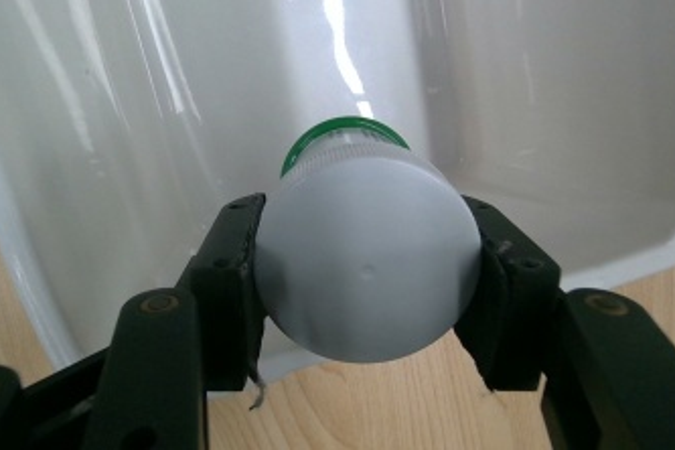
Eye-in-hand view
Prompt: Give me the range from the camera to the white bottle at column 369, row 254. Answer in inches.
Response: 3.2

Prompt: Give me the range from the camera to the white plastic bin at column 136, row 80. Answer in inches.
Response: 8.3

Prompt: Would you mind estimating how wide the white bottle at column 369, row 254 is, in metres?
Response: 0.042

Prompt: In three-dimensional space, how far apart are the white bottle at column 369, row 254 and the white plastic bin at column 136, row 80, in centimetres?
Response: 17.7

